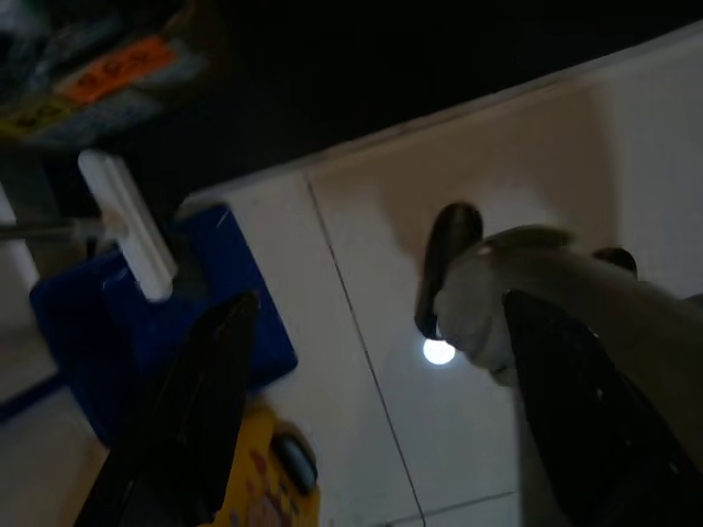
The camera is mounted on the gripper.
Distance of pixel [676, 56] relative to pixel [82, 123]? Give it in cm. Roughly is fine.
Around 75 cm.
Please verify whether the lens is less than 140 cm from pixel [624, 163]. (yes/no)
Yes.
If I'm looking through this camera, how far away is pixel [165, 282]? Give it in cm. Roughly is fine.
Around 54 cm.
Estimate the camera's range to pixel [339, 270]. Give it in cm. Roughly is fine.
Around 64 cm.
